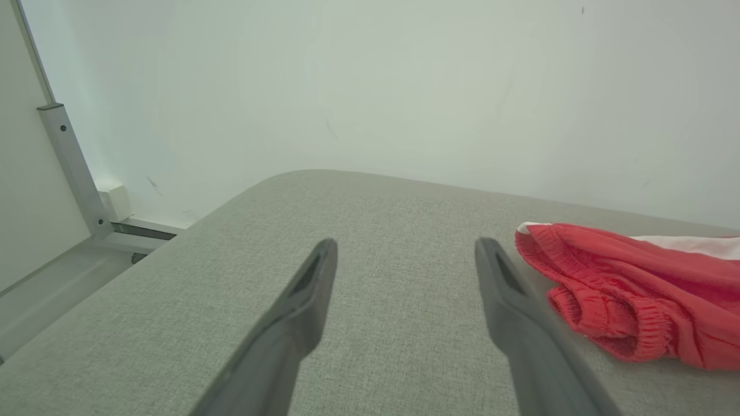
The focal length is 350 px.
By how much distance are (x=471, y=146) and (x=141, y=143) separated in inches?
28.80

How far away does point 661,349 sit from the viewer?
0.19 meters

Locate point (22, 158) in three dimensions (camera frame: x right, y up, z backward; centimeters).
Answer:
(-67.5, 9.7, -70.4)

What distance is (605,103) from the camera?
54.4 cm

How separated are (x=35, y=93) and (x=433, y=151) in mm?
806

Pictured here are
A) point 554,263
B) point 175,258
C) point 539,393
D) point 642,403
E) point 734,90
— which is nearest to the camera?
point 539,393

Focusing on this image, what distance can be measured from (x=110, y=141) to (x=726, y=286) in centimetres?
109.3

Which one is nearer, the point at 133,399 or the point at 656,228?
the point at 133,399

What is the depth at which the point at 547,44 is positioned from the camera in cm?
54.1

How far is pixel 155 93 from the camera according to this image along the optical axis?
765 mm

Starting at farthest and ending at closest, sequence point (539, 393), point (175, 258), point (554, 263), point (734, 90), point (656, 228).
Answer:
point (734, 90), point (656, 228), point (175, 258), point (554, 263), point (539, 393)

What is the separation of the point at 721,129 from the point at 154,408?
806 mm

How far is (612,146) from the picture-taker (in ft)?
1.85

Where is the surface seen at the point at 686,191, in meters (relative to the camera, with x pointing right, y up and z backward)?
(0.562, 0.033, -0.551)

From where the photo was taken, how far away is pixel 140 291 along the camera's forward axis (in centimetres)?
29.9

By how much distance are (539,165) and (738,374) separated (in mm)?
460

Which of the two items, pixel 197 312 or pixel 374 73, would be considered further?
pixel 374 73

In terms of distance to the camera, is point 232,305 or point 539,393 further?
point 232,305

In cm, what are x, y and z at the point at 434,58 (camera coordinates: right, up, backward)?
(11.1, 25.4, -59.6)

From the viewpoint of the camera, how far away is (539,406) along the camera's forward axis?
61 mm

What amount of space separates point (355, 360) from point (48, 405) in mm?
191

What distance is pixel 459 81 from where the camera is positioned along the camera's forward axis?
598 mm

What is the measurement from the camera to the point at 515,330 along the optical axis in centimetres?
7.6
